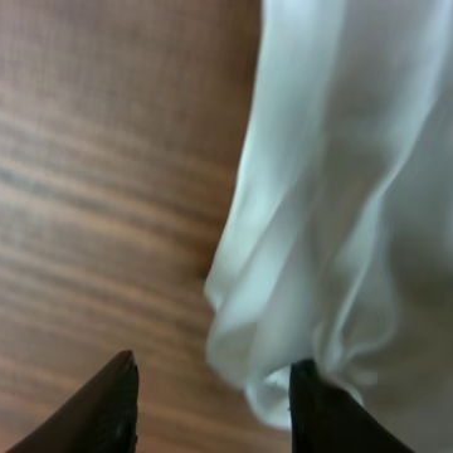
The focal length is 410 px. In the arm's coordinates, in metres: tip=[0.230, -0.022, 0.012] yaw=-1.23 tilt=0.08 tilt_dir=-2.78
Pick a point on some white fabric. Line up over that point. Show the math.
White fabric: pixel (415, 263)
Spot straight below the gripper: (213, 307)
Error right in the picture ≈ 0.054 m
Error up in the picture ≈ 0.014 m
Picture right, in the arm's axes = (cos(yaw), sin(yaw)) = (cos(-1.23), sin(-1.23)) = (0.334, -0.942)
Picture up, in the arm's axes = (-sin(yaw), cos(yaw)) = (0.942, 0.334)
Move = error right × picture right + error up × picture up = 0.054 × (0.334, -0.942) + 0.014 × (0.942, 0.334) = (0.031, -0.046) m
New position = tip + move = (0.230, -0.022) + (0.031, -0.046) = (0.261, -0.068) m
Length of the move = √(0.031² + (-0.046)²) = 0.055 m
Lined up before the move (within 0.02 m)? 0.055 ≥ 0.02, so no
